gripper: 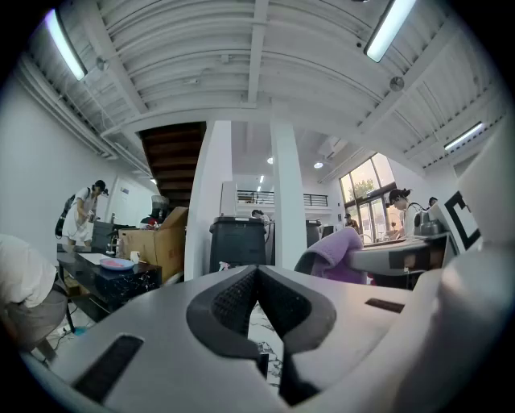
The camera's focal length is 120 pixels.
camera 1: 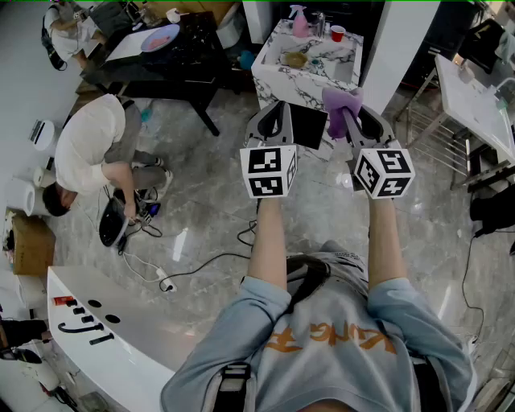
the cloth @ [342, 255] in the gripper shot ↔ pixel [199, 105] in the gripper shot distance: 1.96m
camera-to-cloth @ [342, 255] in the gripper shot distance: 0.13m
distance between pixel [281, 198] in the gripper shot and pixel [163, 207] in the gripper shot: 2.48m
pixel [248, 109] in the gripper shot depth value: 1.32m
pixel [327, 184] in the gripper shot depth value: 5.98m
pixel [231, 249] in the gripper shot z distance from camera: 1.09m
